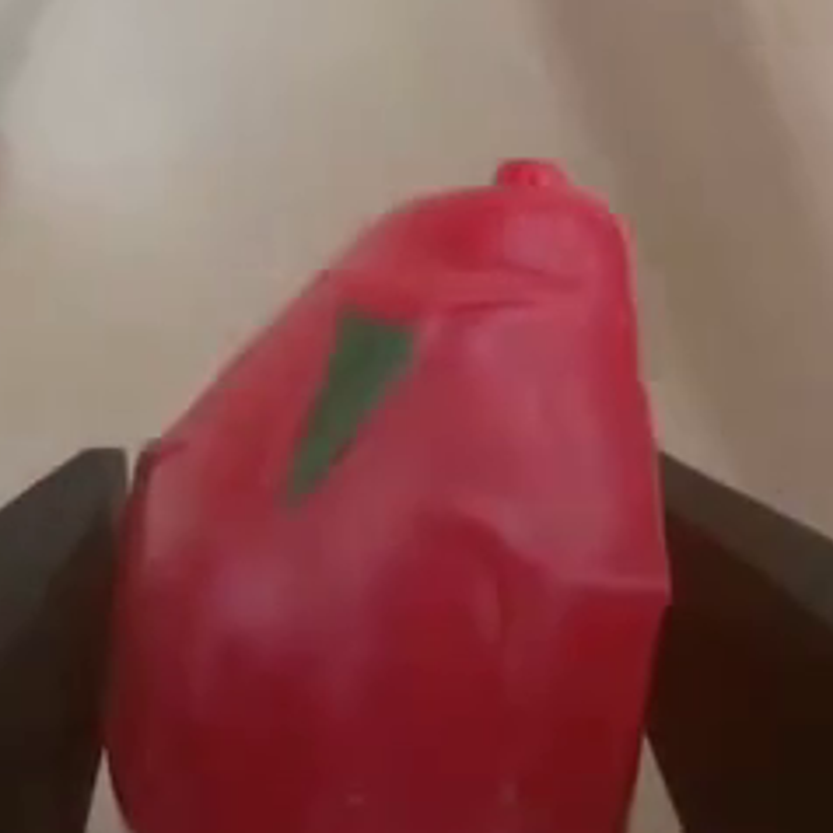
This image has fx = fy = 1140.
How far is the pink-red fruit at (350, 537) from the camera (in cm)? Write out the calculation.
True span ≈ 4.3 cm
Edges: (124, 537), (663, 537)
Apparent span = 663 - 124 = 539 px
Distance = focal length * true span / apparent span = 1140 * 4.3 / 539 = 9.1 cm
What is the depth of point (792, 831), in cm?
7.3
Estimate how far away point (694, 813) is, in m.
0.09
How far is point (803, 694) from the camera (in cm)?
7.1
